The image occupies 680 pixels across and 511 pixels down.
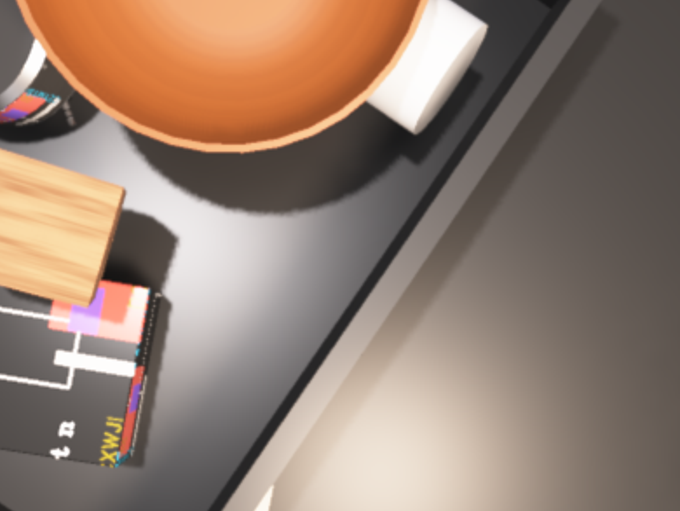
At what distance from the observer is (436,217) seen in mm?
374

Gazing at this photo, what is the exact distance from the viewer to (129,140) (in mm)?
487

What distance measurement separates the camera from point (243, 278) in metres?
0.484

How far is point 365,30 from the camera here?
0.400 meters

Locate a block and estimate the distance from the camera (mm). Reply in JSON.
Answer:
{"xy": [40, 229], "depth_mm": 378}

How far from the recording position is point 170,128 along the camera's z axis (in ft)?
1.257

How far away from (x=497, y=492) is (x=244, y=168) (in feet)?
0.718

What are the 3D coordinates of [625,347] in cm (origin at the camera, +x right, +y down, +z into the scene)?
(15.6, 5.0, 49.9)

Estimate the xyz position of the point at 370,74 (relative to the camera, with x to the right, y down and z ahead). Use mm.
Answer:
(13, -75, 384)

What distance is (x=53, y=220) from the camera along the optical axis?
14.90 inches

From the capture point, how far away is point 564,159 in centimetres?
50.6

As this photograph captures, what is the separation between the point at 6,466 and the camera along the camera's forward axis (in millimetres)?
469

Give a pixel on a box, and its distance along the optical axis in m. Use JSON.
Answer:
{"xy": [58, 374], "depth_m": 0.429}
